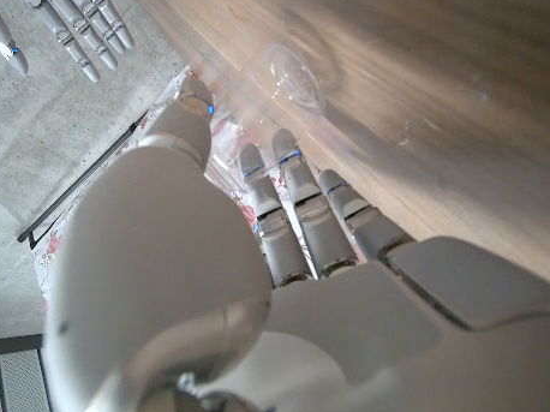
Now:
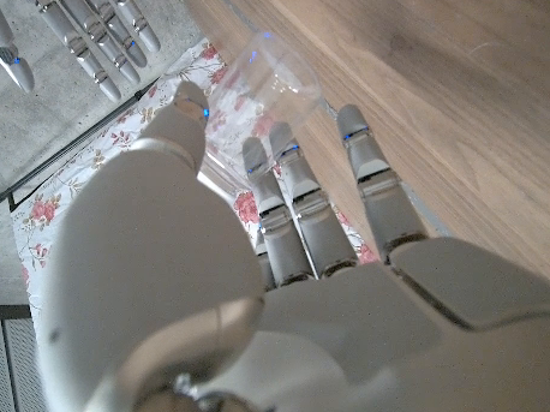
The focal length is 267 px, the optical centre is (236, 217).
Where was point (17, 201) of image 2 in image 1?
[36, 238]
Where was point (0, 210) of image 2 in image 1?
[24, 249]
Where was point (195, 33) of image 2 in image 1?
[178, 61]
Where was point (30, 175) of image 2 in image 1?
[45, 214]
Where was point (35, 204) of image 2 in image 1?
[51, 240]
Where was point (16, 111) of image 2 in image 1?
[26, 159]
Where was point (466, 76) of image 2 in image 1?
[325, 106]
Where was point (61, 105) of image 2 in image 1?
[65, 147]
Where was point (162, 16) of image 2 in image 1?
[145, 52]
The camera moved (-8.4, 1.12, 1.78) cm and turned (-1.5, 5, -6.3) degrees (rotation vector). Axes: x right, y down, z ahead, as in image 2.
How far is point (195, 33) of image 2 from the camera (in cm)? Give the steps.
Match in image 1: (178, 61)
Lens distortion: small, but non-square pixels can throw off triangulation
Estimated depth ≈ 83.2 cm
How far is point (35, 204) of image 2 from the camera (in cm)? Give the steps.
Match in image 1: (51, 240)
Lens distortion: small
Corrected for the turn = (51, 240) rotated by (1.5, -5, 6.3) degrees = (13, 211)
Parallax in x = 13 - 35 = -22 px
Pixels from centre = 13 - 236 = -223 px
Depth = (focal length × move right - pixels from centre × move ahead) / parallax = (267 × (-8.4) - (-223) × 1.78) / (-22) = (-2242.8 - (-396.94)) / (-22) = -1845.86 / (-22) = 83.9 cm
